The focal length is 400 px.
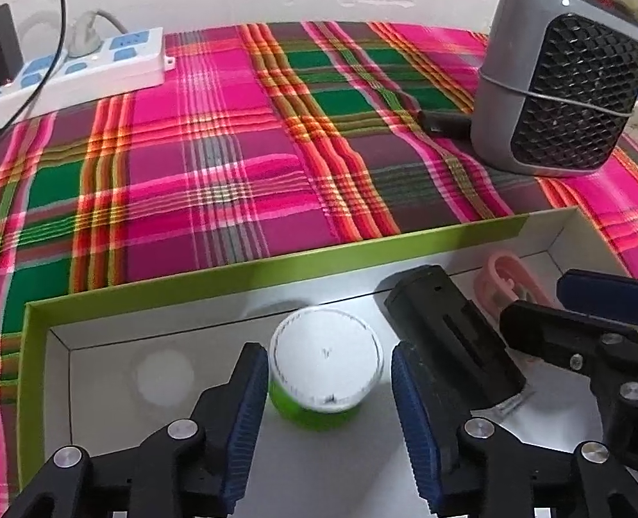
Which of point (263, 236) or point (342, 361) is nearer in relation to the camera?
point (342, 361)

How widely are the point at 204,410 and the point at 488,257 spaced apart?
0.428ft

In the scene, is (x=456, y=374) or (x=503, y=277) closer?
(x=456, y=374)

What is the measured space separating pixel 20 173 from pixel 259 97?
0.172m

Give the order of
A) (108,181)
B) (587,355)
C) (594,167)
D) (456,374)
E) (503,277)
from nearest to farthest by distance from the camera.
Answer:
(587,355) → (456,374) → (503,277) → (108,181) → (594,167)

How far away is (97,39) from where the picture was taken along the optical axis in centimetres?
25.3

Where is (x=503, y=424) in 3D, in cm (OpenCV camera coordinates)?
(7.1, 6.4, 13.1)

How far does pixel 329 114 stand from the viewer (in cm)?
24.9

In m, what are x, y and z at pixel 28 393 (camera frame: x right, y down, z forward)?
(-0.092, 0.043, 0.095)

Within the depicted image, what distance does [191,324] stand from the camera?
0.141 meters

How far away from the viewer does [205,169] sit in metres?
0.204

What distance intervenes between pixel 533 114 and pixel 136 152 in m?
0.228

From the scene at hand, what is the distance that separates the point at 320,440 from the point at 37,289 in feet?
0.459

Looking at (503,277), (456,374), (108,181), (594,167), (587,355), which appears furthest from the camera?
(594,167)

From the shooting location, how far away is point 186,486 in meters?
0.066

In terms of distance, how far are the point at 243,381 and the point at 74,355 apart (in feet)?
0.280

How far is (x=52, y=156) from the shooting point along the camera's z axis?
0.205m

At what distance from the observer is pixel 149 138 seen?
0.719ft

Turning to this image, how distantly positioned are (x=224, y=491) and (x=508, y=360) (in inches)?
4.15

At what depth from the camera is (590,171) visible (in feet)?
0.729

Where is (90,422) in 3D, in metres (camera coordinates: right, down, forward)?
(-0.084, 0.060, 0.118)

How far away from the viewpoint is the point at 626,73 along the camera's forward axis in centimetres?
16.4

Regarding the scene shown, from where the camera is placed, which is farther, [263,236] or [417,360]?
[263,236]
